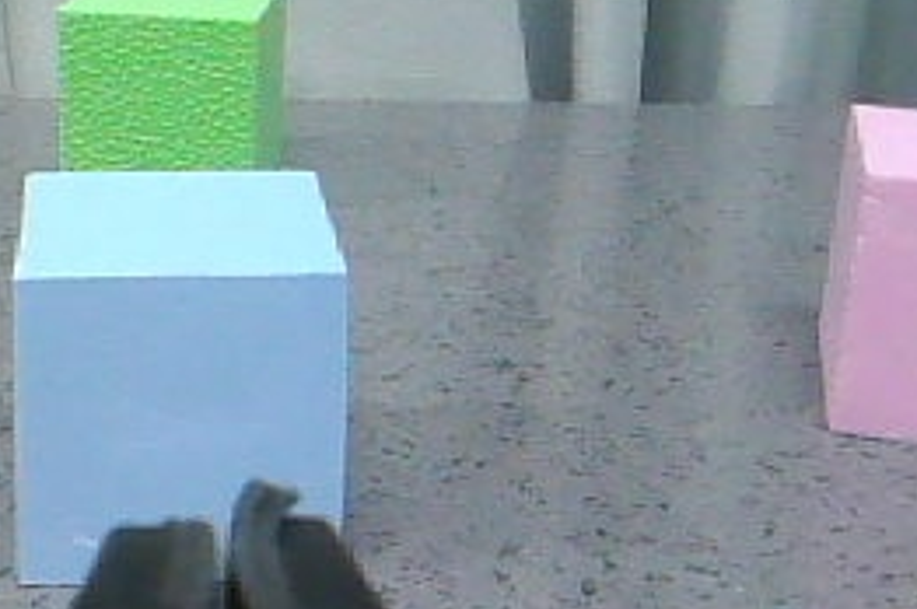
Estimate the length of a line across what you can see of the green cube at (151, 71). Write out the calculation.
Physical size ~ 6.7 cm
Edges: (61, 71), (281, 71)
Apparent size = 281 - 61 = 220 px
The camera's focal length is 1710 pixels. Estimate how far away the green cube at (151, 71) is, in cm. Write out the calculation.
Depth = focal length * physical size / apparent size = 1710 * 6.7 / 220 = 52.1 cm
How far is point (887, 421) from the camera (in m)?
0.373
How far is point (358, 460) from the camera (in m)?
0.362
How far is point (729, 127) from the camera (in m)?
0.614
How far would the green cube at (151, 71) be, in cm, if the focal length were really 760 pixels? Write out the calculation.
Depth = focal length * physical size / apparent size = 760 * 6.7 / 220 = 23.1 cm
